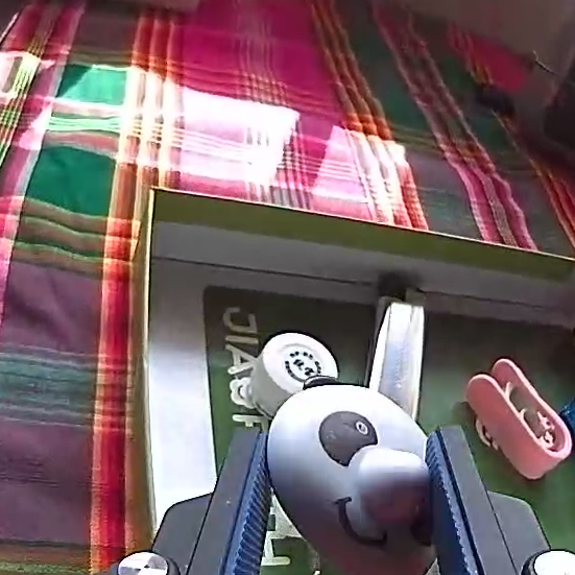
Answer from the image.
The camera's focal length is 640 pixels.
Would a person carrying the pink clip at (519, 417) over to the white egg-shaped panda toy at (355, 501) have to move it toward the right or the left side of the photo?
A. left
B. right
A
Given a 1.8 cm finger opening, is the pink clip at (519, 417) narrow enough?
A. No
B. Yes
A
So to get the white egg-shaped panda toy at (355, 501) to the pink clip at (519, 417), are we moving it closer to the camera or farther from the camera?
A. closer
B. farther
B
